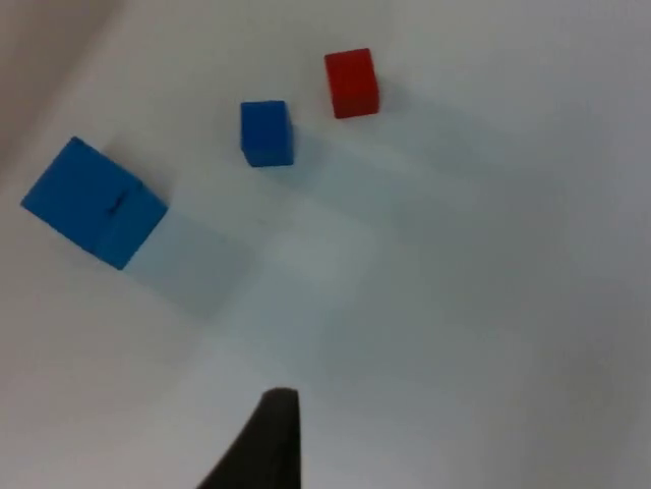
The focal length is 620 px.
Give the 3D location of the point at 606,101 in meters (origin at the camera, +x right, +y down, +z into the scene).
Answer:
(0.179, -0.102, 0.396)

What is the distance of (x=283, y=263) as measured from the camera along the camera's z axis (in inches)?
14.96

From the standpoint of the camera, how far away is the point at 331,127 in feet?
1.320

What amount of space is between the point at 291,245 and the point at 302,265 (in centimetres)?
1.5

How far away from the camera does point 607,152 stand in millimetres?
387

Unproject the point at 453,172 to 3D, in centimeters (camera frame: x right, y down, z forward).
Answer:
(8.1, -5.6, 38.9)

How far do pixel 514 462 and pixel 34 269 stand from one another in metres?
0.306

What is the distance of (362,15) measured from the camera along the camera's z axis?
1.388ft

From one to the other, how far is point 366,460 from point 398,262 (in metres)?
0.116

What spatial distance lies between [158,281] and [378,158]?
0.158 meters

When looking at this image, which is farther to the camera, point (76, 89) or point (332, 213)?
point (76, 89)

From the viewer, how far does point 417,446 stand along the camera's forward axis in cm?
34.7

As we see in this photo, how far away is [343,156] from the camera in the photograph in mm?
396

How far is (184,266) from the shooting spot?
383 millimetres

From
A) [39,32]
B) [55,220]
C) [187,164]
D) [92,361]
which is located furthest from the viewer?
[39,32]

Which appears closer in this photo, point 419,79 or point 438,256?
point 438,256

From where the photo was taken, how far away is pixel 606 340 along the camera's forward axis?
0.357 m

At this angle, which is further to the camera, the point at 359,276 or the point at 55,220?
the point at 359,276

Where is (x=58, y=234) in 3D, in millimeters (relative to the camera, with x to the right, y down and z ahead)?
(-167, -17, 393)

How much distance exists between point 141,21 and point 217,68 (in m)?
0.066

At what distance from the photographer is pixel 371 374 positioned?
0.359 metres

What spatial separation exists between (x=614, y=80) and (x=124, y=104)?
0.319 meters

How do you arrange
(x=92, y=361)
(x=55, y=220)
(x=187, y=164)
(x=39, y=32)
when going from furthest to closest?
1. (x=39, y=32)
2. (x=187, y=164)
3. (x=92, y=361)
4. (x=55, y=220)
